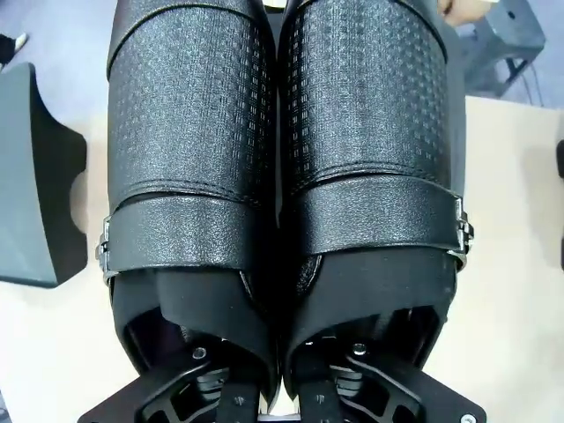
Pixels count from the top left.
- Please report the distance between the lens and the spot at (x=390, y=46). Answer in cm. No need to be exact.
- It's about 9 centimetres away.
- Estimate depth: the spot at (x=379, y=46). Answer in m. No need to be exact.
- 0.09 metres.
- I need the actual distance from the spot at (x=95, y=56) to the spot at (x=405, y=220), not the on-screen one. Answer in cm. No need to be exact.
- 160 centimetres or so.
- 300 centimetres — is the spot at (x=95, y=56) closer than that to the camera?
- Yep
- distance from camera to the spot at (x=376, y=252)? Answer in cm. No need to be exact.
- Roughly 9 centimetres.
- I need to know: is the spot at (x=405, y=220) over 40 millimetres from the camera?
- Yep
